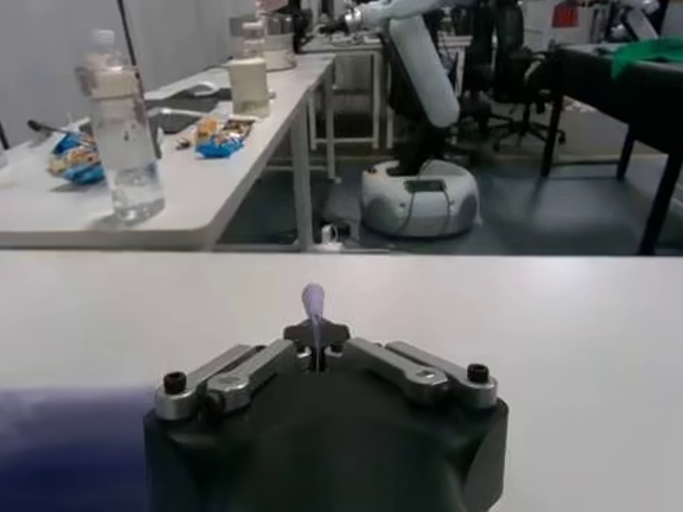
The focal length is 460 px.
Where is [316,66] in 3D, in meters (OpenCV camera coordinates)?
(-0.113, -0.846, 2.058)

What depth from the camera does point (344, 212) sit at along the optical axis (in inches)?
102.07

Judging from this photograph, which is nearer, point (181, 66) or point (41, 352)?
point (41, 352)

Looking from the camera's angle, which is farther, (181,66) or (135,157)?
(181,66)

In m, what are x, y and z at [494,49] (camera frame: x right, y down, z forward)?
(1.106, -1.494, 3.371)

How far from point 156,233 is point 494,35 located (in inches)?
136.04

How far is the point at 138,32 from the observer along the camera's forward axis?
9.205 feet

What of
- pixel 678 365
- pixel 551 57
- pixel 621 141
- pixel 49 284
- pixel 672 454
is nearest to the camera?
pixel 672 454

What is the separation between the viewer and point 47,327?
16.17 inches

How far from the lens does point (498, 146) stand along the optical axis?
3.517 m

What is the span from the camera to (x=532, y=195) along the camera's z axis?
2.723 m

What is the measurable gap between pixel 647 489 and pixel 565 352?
0.382ft

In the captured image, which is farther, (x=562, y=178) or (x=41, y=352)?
(x=562, y=178)

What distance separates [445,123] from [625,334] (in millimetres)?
1820

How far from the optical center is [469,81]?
345.4 centimetres

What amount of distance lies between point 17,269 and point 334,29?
1.497 m

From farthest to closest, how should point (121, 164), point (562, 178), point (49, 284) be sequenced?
point (562, 178) → point (121, 164) → point (49, 284)

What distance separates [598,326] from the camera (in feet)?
1.290

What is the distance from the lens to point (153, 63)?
9.854 ft

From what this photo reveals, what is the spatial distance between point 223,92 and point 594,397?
1.398 metres

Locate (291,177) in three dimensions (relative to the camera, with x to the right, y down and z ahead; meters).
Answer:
(-0.337, -0.524, 3.081)

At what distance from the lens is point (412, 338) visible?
38.6cm

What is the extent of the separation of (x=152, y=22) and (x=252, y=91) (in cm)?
236.5
